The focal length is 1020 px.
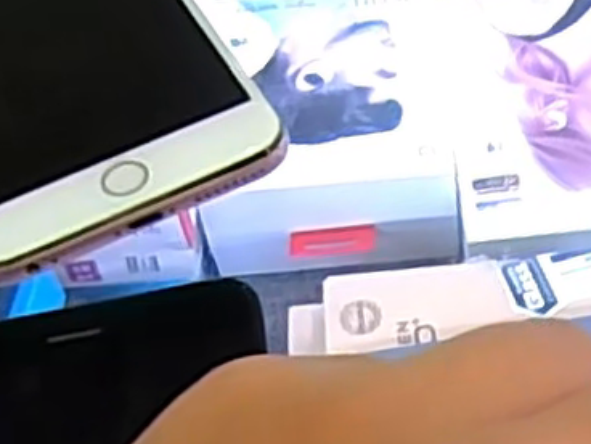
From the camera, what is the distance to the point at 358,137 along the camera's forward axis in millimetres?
542

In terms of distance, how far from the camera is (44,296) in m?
0.494

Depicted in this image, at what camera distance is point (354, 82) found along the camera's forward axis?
0.569m

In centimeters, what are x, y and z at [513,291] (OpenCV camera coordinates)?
(9.7, 3.1, 45.0)

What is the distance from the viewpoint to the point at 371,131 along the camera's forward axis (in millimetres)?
545

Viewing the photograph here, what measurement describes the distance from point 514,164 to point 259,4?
19.9 cm

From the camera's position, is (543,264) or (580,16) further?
(580,16)

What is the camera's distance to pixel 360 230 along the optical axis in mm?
543

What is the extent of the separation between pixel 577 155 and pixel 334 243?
0.448 feet

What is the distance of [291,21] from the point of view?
0.614 metres

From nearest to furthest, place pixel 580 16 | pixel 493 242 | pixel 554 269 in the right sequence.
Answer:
pixel 554 269
pixel 493 242
pixel 580 16

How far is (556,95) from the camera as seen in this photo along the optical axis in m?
0.560

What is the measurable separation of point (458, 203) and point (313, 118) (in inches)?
3.64

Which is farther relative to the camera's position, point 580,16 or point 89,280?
point 580,16

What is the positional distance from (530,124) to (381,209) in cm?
9.6

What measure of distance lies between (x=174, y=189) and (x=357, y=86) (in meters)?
0.349

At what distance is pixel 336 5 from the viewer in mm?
619

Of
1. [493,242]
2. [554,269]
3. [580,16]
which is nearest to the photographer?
[554,269]

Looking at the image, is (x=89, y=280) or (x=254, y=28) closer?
(x=89, y=280)

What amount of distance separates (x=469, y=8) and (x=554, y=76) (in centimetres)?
7.4

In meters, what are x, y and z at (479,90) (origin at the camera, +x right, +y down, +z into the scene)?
(0.103, -0.073, 0.566)

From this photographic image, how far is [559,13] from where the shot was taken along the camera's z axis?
60.7 cm

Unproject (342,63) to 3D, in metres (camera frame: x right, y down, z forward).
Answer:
(0.027, -0.091, 0.583)
